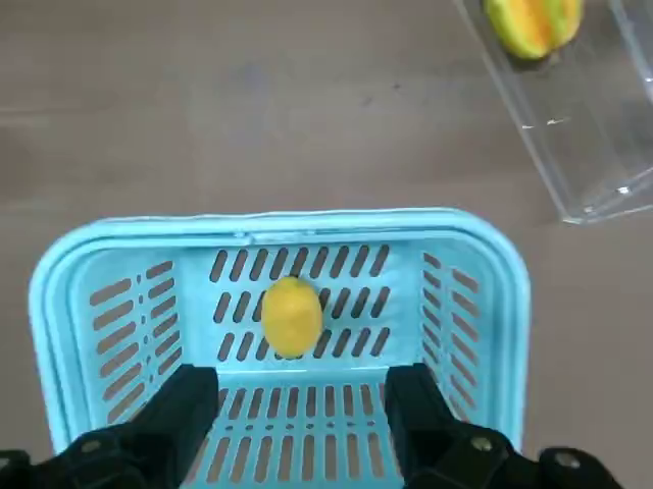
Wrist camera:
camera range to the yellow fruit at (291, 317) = 38 cm
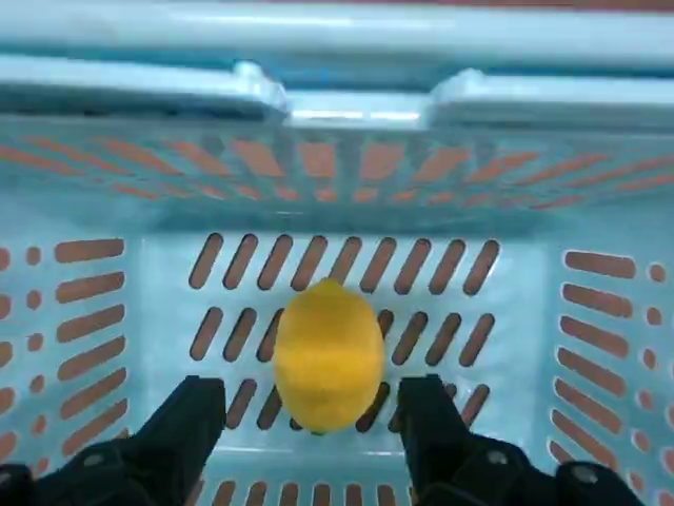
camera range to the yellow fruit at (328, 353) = 21 cm
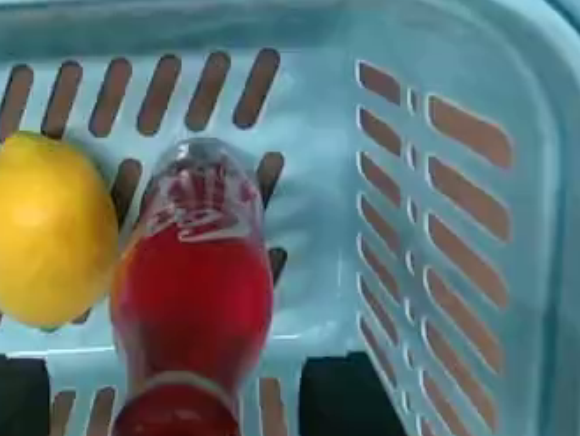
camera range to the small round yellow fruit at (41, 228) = 26 cm
